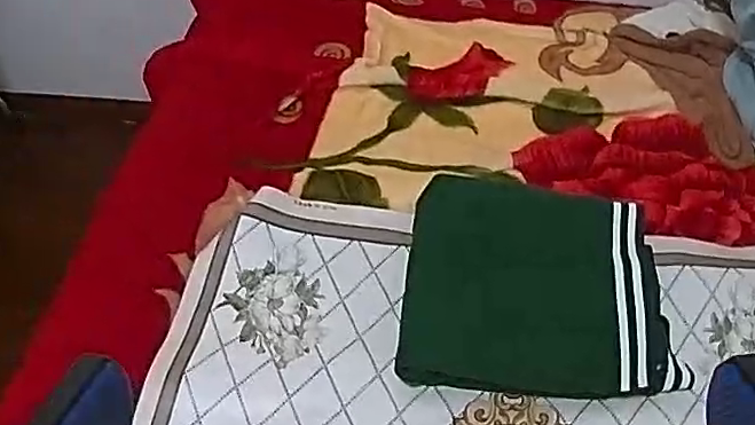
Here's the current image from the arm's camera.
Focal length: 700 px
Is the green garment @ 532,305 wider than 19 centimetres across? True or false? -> True.
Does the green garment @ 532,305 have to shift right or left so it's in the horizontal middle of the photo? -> Left.
